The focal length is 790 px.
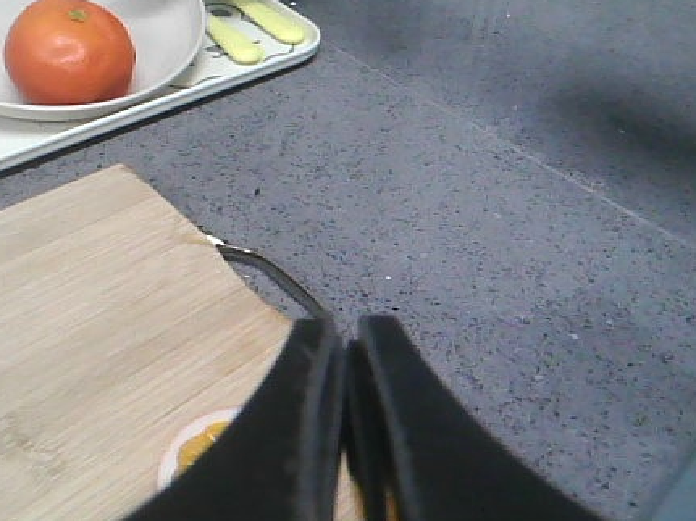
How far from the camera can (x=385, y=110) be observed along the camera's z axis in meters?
0.511

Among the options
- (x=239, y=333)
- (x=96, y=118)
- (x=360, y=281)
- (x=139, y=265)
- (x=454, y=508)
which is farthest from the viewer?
(x=96, y=118)

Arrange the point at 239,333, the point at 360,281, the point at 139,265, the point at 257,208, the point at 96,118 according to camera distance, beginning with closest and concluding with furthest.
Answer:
1. the point at 239,333
2. the point at 139,265
3. the point at 360,281
4. the point at 257,208
5. the point at 96,118

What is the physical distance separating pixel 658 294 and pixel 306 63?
27.9 cm

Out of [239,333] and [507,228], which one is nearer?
[239,333]

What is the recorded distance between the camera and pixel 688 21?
653 mm

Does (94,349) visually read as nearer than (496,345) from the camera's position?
Yes

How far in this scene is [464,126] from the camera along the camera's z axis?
508 mm

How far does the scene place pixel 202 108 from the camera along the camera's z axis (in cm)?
49.3

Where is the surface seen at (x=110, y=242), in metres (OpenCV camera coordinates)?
(-0.113, -0.009, 0.376)

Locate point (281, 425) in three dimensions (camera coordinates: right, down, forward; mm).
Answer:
(-7, 18, 90)

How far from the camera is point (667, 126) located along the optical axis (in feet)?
1.735

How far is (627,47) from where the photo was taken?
23.95 inches

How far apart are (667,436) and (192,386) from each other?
20.1cm

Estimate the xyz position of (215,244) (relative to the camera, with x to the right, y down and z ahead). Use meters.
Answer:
(-0.066, -0.008, 0.394)

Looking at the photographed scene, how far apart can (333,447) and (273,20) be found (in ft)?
1.690

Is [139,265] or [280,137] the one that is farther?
[280,137]

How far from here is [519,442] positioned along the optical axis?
13.29 inches

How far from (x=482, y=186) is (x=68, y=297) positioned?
238 millimetres

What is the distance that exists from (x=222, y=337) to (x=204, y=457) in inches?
10.32

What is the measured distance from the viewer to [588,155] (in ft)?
1.629

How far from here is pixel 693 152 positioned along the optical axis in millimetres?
509

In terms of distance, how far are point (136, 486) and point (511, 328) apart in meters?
0.185
